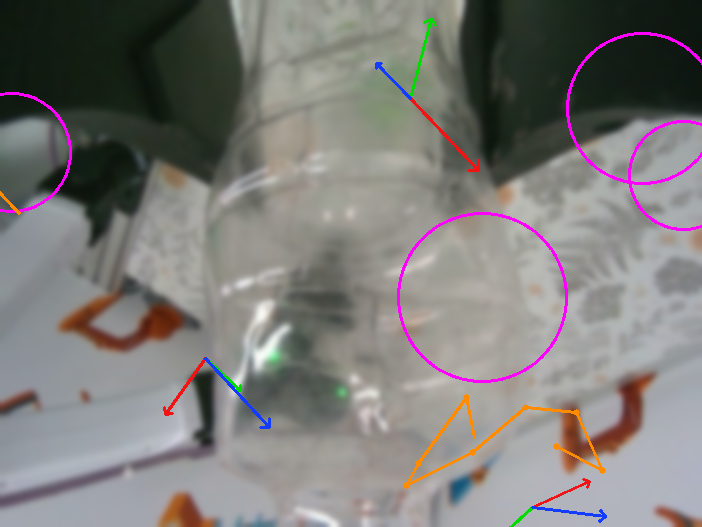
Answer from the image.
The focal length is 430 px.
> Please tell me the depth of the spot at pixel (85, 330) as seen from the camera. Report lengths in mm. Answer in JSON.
{"result_mm": 726}
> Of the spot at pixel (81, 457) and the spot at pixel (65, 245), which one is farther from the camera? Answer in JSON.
{"result": "spot at pixel (65, 245)"}
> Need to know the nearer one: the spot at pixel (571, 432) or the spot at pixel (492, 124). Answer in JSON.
{"result": "spot at pixel (492, 124)"}
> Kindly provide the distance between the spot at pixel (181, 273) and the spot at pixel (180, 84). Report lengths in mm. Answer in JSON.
{"result_mm": 687}
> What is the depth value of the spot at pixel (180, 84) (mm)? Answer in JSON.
{"result_mm": 76}
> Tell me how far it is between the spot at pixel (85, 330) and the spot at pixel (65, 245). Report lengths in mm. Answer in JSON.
{"result_mm": 345}
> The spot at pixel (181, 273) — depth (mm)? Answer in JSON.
{"result_mm": 711}
